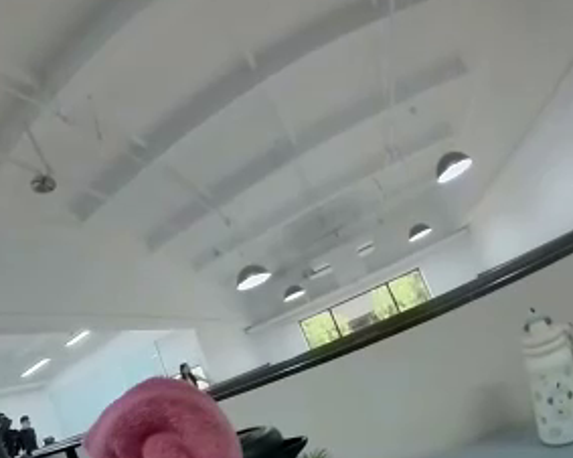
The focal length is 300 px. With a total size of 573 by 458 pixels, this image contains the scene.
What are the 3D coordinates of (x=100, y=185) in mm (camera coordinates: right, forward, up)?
(-2124, 3277, 638)

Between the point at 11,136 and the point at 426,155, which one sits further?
the point at 426,155

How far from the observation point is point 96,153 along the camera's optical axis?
9.558 feet

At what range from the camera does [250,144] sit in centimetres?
419.6

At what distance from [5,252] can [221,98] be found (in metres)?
2.672

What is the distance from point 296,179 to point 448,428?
4.712 m

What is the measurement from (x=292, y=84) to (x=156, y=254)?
306.2 cm

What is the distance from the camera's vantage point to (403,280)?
5.748 metres

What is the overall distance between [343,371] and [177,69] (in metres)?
3.065

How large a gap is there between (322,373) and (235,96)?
323.3cm

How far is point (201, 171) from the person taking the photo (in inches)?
161.47

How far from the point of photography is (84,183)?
308.4 centimetres

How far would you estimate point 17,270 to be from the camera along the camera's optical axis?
2.179 meters

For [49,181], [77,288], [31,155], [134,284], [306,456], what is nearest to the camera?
[306,456]

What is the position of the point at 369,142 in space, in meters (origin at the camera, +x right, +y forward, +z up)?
(1.267, 4.972, 1.326)

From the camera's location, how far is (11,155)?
2041mm

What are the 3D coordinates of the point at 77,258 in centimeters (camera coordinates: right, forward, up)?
(-238.1, 303.1, -20.5)

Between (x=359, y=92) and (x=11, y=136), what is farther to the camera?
(x=359, y=92)

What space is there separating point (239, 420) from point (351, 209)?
5.730 m

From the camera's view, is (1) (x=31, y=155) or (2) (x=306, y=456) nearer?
(2) (x=306, y=456)

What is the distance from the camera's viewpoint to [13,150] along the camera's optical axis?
2.043 metres

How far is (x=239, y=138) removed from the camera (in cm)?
400.3

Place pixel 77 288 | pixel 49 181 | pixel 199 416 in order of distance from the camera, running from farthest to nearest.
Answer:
pixel 77 288 > pixel 49 181 > pixel 199 416
